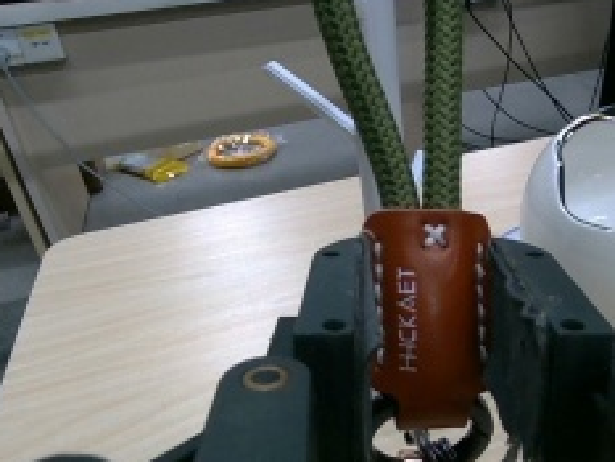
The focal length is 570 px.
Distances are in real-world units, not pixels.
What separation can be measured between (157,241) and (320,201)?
0.455ft

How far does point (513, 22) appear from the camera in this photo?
1.628m

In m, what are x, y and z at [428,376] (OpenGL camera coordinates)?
(0.019, -0.023, -0.089)

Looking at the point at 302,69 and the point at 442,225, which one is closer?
the point at 442,225

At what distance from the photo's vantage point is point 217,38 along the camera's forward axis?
4.800 ft

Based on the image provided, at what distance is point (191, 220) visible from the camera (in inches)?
19.89

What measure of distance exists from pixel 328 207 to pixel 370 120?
0.403 meters

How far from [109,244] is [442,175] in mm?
432

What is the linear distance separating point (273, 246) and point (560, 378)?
1.272 ft

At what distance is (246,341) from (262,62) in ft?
4.167

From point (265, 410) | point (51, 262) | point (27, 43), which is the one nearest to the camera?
point (265, 410)

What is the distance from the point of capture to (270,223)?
0.485 meters

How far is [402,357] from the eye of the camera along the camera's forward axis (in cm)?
9.1

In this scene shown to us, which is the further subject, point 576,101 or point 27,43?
point 576,101

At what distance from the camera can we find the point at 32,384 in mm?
345

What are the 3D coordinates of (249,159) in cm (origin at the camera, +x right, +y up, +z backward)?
(-20.9, 26.6, -220.6)

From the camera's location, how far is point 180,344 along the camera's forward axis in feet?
1.175

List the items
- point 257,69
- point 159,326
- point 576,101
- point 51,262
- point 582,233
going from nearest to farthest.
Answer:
point 582,233, point 159,326, point 51,262, point 257,69, point 576,101

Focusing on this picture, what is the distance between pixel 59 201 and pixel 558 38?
5.038ft

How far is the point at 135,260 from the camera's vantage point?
459mm

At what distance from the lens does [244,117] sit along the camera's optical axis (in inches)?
62.12

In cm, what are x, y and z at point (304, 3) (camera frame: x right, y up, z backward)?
(-0.2, 56.8, -146.1)

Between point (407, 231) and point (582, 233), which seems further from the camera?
point (582, 233)
